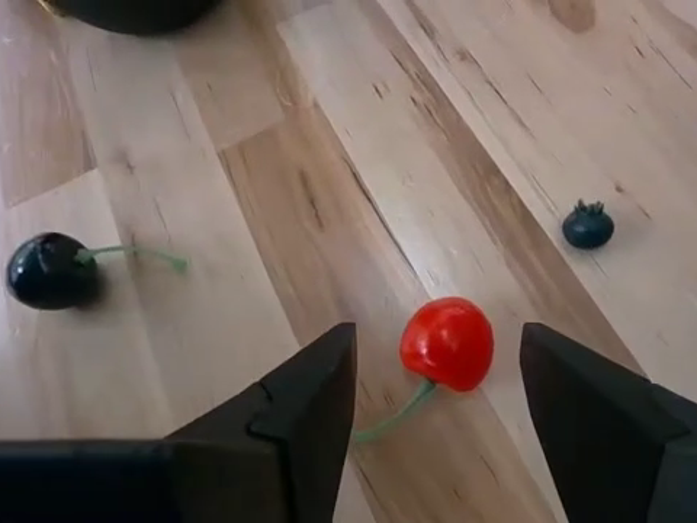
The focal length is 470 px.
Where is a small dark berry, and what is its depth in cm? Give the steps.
Pixel: (590, 224)
Opposite edges: (574, 246), (603, 208)
Size in the image = sqrt((603 - 574)**2 + (246 - 208)**2) = 48 px
Actual size ~ 1.4 cm
Depth = focal length * actual size / size in the image = 470 * 1.4 / 48 = 13.7 cm
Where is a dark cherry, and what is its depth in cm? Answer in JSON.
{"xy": [53, 272], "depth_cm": 14.9}
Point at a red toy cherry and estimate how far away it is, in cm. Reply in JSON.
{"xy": [446, 345], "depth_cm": 12.7}
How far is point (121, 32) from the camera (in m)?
0.199
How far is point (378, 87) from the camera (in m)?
0.184
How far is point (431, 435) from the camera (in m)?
0.136
